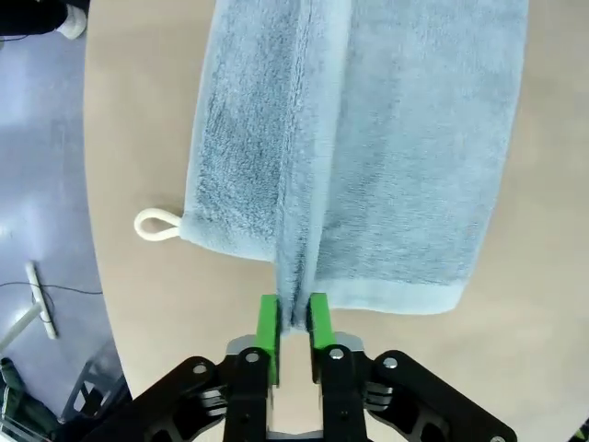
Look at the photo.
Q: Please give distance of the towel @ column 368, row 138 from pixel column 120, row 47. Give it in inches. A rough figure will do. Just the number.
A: 6
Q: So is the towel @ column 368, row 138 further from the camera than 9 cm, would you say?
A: Yes
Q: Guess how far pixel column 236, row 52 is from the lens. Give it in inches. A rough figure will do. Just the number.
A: 6
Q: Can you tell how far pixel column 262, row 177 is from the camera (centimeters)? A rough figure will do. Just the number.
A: 19
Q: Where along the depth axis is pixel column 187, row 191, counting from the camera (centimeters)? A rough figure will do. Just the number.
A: 19
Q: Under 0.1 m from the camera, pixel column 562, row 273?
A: No
